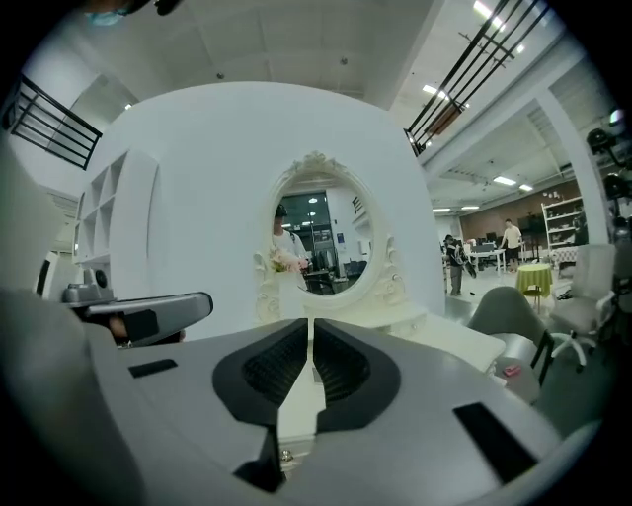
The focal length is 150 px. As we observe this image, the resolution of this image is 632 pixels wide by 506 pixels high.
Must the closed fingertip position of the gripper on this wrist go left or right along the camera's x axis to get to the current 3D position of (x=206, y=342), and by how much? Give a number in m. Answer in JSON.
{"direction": "left", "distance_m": 0.051}

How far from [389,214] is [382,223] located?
0.04 metres

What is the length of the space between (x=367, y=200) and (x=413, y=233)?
0.22m

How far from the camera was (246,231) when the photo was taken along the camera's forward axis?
474 mm

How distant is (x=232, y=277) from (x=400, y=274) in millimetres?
585

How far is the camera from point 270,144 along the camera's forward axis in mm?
489

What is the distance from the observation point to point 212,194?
1.538ft

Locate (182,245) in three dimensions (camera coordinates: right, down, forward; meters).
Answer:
(-0.503, -0.017, 0.450)

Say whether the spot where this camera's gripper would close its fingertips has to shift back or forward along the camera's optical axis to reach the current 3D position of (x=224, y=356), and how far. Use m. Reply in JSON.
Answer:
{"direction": "back", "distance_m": 0.053}

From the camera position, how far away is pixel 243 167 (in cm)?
48.0

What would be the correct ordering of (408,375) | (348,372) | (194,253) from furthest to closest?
(194,253)
(348,372)
(408,375)

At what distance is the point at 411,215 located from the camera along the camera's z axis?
510 mm

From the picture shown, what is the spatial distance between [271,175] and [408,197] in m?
0.53

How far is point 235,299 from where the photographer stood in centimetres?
46.1

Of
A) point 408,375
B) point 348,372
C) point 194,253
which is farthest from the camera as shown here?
point 194,253

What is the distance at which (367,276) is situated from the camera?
1.630 ft

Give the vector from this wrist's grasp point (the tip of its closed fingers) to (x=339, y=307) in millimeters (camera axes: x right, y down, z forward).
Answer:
(84, 140, 371)

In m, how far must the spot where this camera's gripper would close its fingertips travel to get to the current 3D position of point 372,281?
0.43

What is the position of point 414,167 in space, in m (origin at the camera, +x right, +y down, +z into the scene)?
(0.429, -0.361, 0.534)

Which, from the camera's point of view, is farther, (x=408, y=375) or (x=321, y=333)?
(x=321, y=333)

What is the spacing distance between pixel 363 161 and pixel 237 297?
67.4cm

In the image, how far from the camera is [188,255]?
0.45 meters

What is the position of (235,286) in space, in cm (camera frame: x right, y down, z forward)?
(-27.3, 12.2, 46.4)

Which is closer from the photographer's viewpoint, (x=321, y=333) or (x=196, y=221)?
(x=321, y=333)

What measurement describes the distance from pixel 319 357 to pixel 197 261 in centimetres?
56.0

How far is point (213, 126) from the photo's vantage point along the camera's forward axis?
48.7 centimetres
